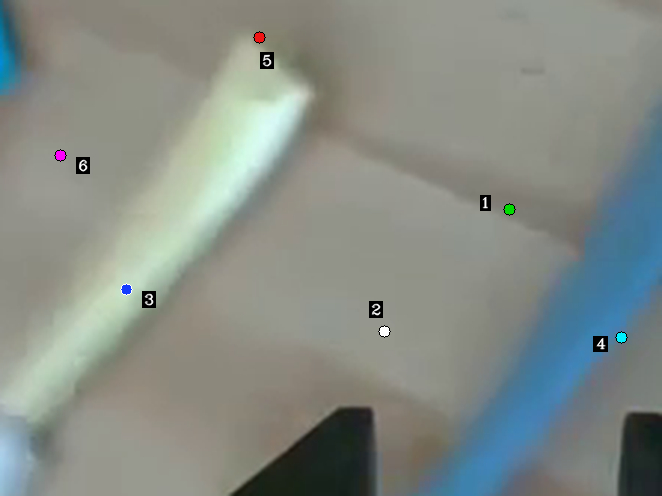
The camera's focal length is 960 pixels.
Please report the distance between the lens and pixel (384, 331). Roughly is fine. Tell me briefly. About 0.20 meters from the camera.
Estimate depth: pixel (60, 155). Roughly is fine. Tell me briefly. About 0.24 meters from the camera.
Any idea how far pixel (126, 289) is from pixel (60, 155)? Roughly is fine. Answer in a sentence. That's roughly 0.04 meters.
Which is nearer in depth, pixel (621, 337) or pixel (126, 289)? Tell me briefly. Pixel (621, 337), by the look of it.
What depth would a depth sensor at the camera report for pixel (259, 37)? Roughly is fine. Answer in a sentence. I'd say 0.22 meters.
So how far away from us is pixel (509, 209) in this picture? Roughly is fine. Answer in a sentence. I'd say 0.19 meters.
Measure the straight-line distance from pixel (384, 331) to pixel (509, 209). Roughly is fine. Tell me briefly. ~0.04 meters
